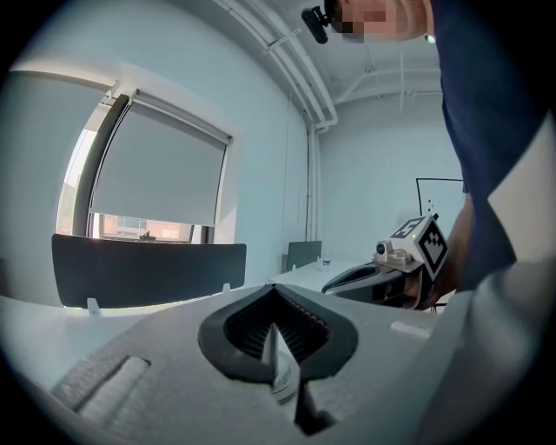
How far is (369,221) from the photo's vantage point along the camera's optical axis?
4.598ft

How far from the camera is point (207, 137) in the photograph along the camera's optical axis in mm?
754

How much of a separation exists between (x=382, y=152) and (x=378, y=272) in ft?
6.589

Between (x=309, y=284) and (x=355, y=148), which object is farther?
(x=355, y=148)

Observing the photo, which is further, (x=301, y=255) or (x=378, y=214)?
(x=378, y=214)

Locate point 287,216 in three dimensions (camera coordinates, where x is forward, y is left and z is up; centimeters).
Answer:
(123.1, -10.5, 4.2)

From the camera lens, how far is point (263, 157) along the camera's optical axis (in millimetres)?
958

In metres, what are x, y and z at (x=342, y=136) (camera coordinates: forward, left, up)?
(1.653, -0.992, 1.286)

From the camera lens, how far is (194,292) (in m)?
0.461

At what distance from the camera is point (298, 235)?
1404 millimetres

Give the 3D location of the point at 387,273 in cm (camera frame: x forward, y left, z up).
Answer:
(12.8, -13.6, -6.5)

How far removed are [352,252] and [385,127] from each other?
184.9 centimetres

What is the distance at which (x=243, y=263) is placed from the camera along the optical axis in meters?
0.679

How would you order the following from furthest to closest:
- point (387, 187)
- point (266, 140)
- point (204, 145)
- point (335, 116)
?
point (335, 116) → point (387, 187) → point (266, 140) → point (204, 145)

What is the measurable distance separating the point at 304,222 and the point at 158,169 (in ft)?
4.659

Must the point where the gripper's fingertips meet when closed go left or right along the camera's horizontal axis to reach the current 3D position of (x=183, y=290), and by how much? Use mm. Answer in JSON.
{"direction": "left", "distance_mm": 383}

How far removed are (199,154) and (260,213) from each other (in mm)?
574

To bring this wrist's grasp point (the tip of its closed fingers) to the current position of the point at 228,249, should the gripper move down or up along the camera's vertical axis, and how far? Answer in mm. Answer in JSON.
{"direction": "down", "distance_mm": 82}

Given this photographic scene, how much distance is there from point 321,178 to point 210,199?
1519mm

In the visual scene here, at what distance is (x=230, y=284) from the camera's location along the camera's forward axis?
0.606 metres

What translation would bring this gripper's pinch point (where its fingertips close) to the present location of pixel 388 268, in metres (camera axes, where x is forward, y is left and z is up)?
(0.030, -0.143, -0.010)

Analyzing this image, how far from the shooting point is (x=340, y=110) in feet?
5.520

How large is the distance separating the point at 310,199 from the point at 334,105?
1.858 m

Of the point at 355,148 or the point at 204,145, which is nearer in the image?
the point at 204,145

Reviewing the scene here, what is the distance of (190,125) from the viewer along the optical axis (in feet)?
2.104

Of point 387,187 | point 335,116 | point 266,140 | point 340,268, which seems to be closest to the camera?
point 266,140

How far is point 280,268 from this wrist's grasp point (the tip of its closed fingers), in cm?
106.9
